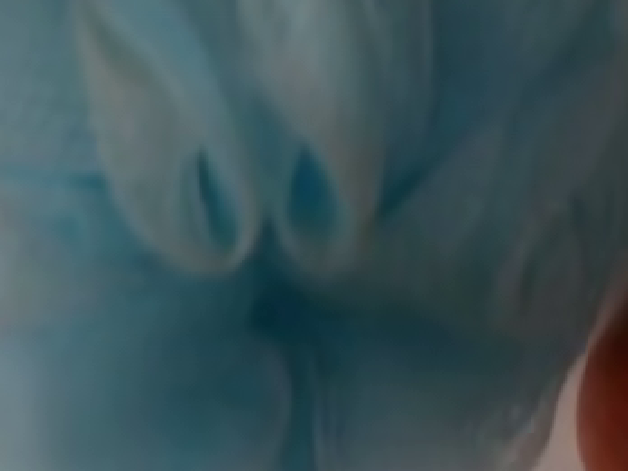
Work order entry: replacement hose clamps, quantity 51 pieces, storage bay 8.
### From where this photo was taken, how far away is the point at (262, 154)?
14.7 centimeters

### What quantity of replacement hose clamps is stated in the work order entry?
51 pieces

### The spot at pixel (145, 188) — depth?
15.2 centimeters

### Distance from camera to the spot at pixel (381, 302): does it exceed 30 centimeters?
no

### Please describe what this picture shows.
The picture shows a blurred close-up of pale blue, translucent-looking material with two looped folds near the top, and a reddish-brown rounded shape at the lower right edge.

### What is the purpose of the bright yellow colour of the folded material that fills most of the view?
The material is blue, not yellow.

### Camera distance of the spot at pixel (289, 65)?
13.9 centimeters

